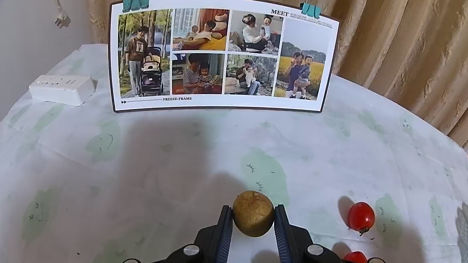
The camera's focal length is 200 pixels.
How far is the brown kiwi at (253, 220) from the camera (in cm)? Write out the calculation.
Actual size ~ 3.0 cm
Endpoints: (253, 191), (253, 237)
Apparent size = 237 - 191 = 46 px
Distance from the camera = focal length * actual size / apparent size = 200 * 3.0 / 46 = 13.0 cm
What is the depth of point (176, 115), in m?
0.235
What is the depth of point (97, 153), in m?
0.177
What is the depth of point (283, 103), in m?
0.271
